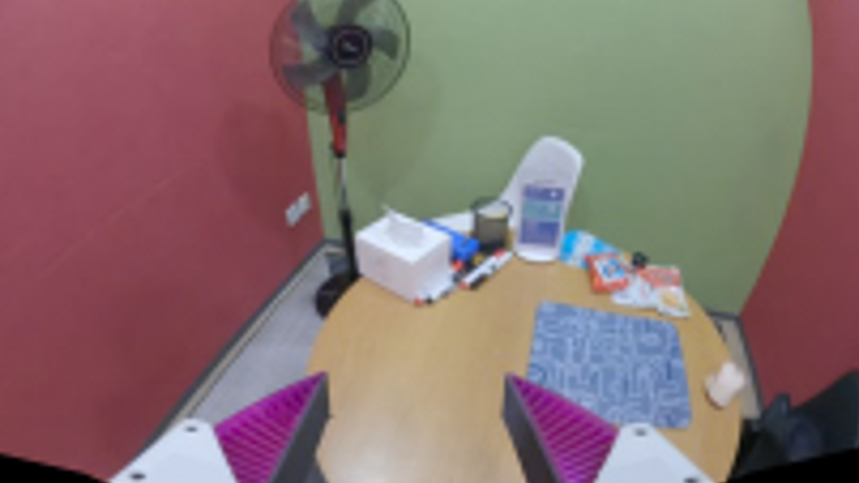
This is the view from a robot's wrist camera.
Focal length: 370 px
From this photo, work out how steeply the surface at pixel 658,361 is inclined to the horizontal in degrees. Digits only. 0
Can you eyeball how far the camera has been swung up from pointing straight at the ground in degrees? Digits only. 56
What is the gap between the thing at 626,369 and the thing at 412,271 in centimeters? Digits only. 18.3
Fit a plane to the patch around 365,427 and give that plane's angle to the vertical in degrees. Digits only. 90
